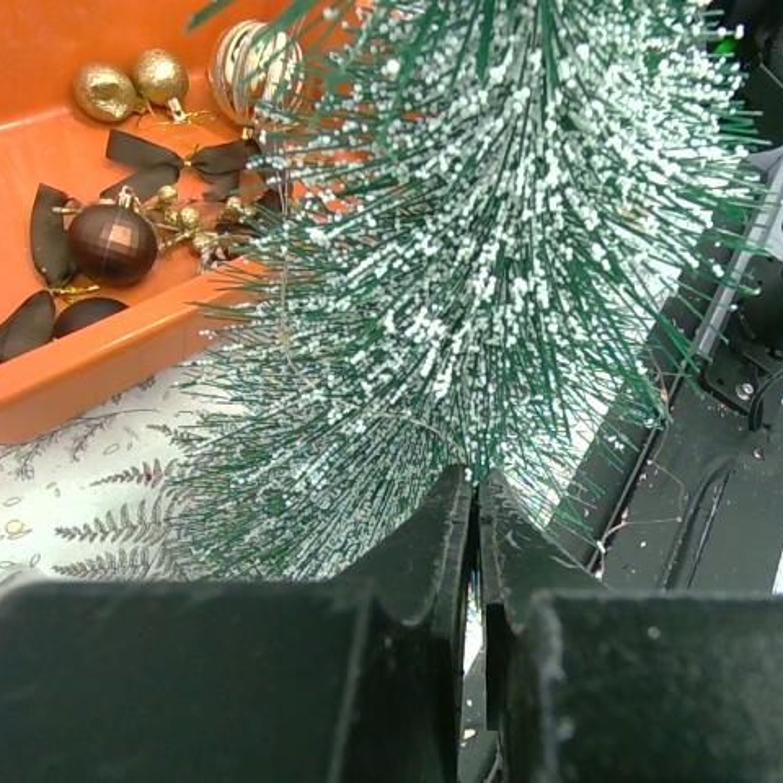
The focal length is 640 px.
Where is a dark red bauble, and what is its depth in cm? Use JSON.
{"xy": [113, 243], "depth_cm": 36.8}
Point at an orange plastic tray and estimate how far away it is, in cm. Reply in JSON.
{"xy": [23, 137], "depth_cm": 42.5}
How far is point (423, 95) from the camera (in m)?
0.114
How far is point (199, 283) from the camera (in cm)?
30.2
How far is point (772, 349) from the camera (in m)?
0.545
